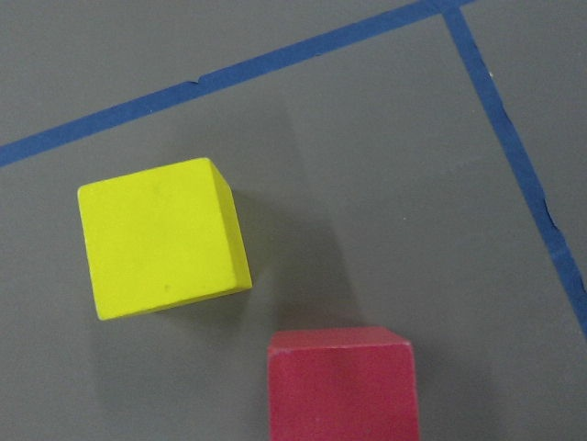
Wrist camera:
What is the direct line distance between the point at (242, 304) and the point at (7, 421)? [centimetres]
12.0 centimetres

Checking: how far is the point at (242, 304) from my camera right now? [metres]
0.200 metres

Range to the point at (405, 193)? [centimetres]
20.6 centimetres

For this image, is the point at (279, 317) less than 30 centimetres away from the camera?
yes

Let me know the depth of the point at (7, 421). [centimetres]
19.5 centimetres

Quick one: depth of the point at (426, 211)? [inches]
8.1 inches

